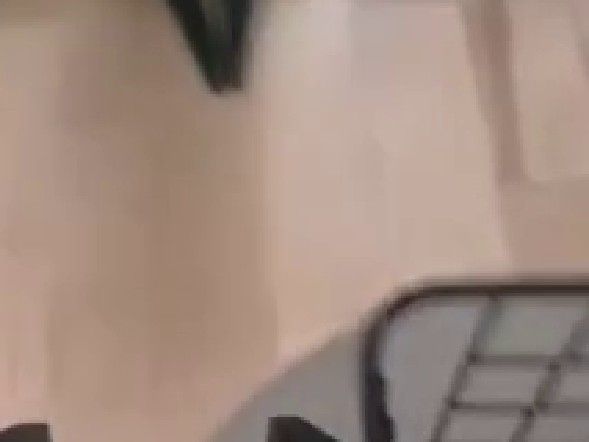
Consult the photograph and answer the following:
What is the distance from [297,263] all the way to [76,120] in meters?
0.13

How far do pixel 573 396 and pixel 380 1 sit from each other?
0.689 ft

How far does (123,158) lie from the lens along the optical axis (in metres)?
0.41

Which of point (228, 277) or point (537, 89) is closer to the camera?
point (228, 277)

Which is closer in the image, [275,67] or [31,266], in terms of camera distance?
[31,266]

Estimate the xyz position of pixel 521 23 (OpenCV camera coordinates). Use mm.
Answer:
(99, -89, 456)

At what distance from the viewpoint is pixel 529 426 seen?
351mm

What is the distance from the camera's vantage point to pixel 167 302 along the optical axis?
0.38 metres

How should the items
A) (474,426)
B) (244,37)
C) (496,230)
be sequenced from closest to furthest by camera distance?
(244,37)
(474,426)
(496,230)

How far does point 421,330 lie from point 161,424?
109 mm

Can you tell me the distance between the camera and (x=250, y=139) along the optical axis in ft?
1.38

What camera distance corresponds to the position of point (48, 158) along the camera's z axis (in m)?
0.41

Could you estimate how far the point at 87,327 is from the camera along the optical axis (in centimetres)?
36.7

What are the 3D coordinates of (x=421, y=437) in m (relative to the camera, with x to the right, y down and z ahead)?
(0.046, 0.082, 0.348)

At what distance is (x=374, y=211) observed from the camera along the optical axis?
0.40 meters

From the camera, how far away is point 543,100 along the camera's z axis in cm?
43.3

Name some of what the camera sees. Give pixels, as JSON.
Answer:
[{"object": "black wire basket", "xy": [576, 360]}]

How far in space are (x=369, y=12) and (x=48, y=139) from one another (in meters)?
0.17
